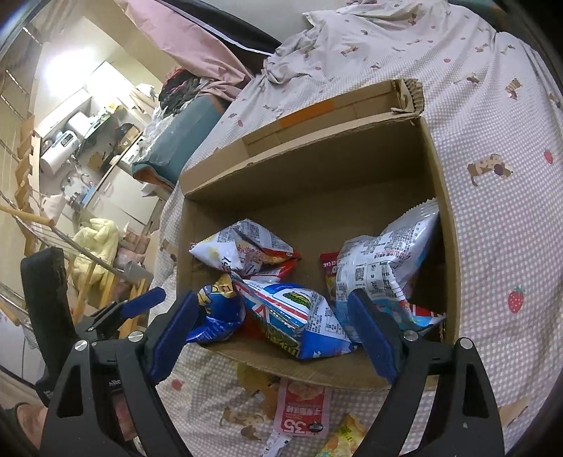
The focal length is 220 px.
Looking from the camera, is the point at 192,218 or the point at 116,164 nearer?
the point at 192,218

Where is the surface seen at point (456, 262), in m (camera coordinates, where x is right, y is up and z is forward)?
(0.103, -0.016, 0.089)

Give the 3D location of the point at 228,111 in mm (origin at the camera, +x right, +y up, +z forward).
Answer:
(-159, 440, 684)

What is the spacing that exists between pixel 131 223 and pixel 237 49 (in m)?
2.121

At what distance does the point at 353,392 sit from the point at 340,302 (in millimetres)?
102

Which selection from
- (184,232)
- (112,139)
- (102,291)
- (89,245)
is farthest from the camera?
(112,139)

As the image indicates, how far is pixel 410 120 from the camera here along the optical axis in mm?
114

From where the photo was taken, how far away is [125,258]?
1.790 m

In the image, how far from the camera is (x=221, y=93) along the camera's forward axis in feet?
2.419

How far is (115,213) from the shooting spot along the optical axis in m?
1.982

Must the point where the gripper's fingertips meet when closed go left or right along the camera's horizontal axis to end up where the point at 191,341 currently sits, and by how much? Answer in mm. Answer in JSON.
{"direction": "left", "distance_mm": 84}

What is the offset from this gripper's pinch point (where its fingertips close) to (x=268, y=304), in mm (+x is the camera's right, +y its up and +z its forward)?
(-4, -18, 32)

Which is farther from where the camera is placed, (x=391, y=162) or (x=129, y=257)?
(x=129, y=257)

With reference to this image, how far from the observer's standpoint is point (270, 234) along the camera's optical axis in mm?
254

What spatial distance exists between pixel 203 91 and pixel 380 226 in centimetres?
83.9

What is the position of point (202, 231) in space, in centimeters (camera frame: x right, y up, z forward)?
(-9.6, 0.3, 28.6)

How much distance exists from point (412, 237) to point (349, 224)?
0.375ft

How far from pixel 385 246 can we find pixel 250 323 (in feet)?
0.518

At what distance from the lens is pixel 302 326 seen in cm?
13.4

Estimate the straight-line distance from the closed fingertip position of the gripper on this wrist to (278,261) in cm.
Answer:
11.7

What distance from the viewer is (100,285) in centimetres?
149.6

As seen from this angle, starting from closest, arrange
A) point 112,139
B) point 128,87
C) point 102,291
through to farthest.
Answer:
point 102,291, point 128,87, point 112,139

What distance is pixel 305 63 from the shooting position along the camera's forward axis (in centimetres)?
69.4

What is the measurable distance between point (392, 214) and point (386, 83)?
197mm

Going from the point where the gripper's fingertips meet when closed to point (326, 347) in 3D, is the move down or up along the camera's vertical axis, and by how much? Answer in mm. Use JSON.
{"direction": "down", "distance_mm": 60}

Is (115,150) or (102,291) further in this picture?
(115,150)

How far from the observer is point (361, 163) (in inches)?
7.16
